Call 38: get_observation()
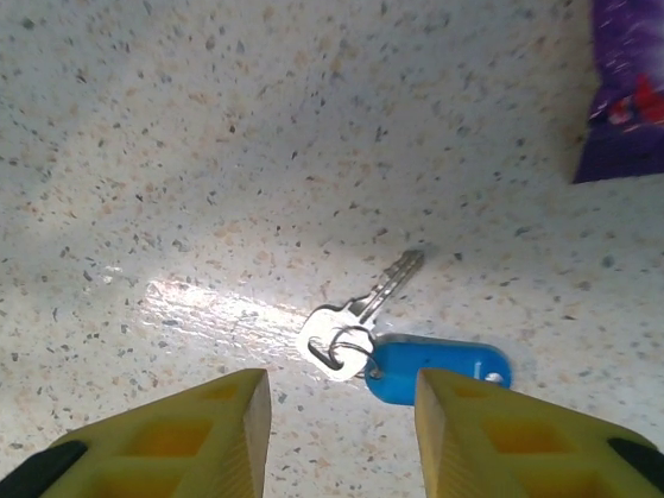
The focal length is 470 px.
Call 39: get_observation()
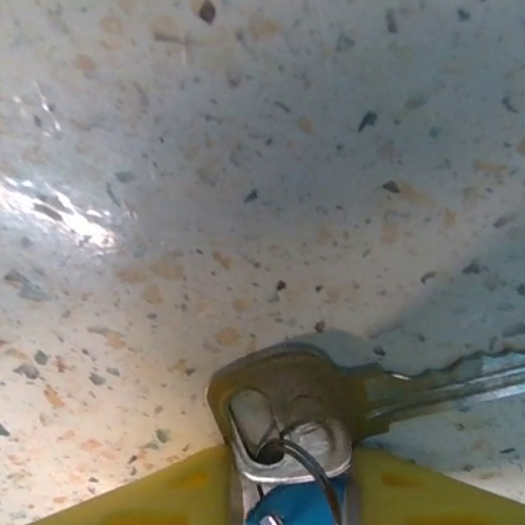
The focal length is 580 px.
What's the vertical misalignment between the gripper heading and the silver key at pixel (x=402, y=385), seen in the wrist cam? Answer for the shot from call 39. 1.8 cm up.
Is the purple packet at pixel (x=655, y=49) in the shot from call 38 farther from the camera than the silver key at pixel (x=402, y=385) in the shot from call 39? Yes.
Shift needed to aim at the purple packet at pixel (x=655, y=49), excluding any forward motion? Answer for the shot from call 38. 7.6 cm to the right; 6.0 cm up.
